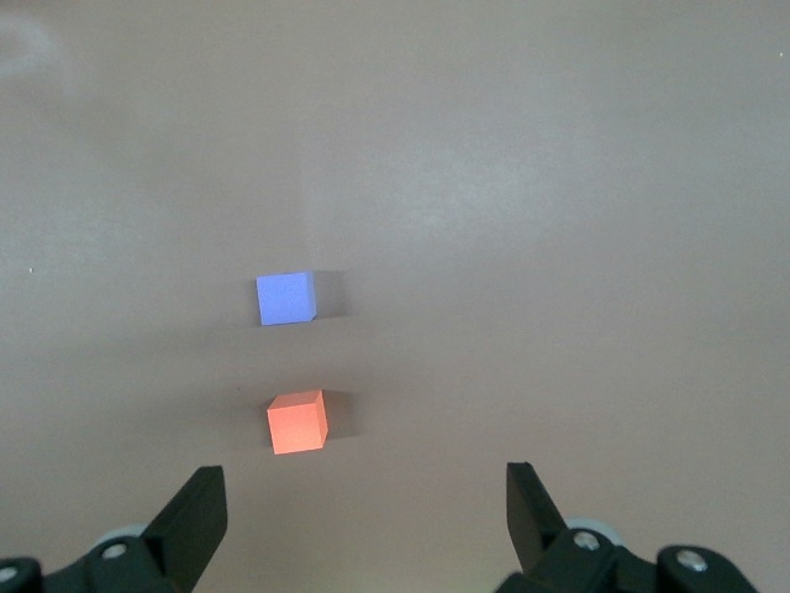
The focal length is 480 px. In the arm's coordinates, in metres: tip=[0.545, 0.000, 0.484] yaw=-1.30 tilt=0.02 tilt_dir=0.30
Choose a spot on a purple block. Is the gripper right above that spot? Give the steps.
Purple block: pixel (285, 298)
Where the gripper would land: (386, 307)
Gap right in the picture ≈ -0.120 m
Gap up in the picture ≈ 0.020 m
Picture right, in the arm's axes = (cos(yaw), sin(yaw)) = (cos(-1.30), sin(-1.30)) = (0.267, -0.964)
Picture up, in the arm's axes = (-sin(yaw), cos(yaw)) = (0.964, 0.267)
Move = gap right × picture right + gap up × picture up = -0.120 × (0.267, -0.964) + 0.020 × (0.964, 0.267) = (-0.013, 0.121) m
Goal = tip + move = (0.545, 0.000) + (-0.013, 0.121) = (0.532, 0.121) m
Distance to move = √((-0.013)² + 0.121²) = 0.122 m
Lined up (within 0.02 m)? 0.122 ≥ 0.02, so no
